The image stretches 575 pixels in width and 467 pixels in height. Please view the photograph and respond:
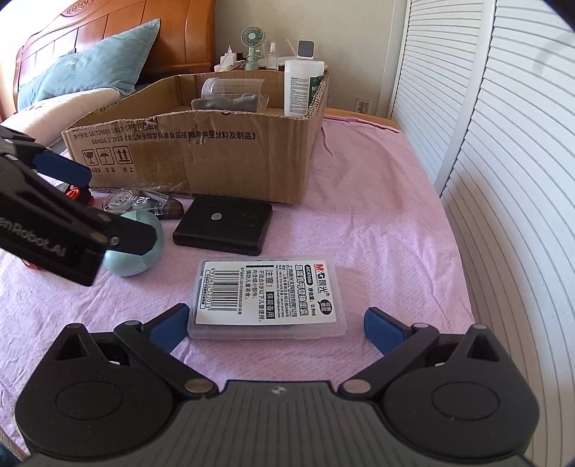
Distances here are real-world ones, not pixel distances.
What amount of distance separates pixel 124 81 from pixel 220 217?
1032 millimetres

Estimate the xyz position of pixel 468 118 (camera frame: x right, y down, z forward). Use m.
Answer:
(0.395, -0.268, 0.405)

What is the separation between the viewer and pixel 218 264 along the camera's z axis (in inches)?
6.56

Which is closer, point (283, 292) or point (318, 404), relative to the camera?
point (318, 404)

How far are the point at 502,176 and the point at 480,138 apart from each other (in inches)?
4.39

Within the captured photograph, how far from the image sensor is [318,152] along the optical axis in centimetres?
29.5

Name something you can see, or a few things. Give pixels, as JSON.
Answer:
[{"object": "clear plastic case", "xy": [268, 296]}]

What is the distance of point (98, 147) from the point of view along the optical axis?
19.9cm

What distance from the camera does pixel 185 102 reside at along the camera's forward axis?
1.287ft

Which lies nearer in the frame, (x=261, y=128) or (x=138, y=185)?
(x=261, y=128)

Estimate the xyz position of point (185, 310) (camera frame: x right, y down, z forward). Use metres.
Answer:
(-0.049, 0.033, 0.131)

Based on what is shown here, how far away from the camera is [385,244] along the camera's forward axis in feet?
0.638

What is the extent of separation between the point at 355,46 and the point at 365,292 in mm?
1283

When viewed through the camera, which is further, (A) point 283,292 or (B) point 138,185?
(B) point 138,185

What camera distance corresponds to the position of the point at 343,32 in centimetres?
91.3

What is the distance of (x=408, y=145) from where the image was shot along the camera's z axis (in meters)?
0.332

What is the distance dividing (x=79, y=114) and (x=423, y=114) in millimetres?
1158

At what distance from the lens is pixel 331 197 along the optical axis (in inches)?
9.20
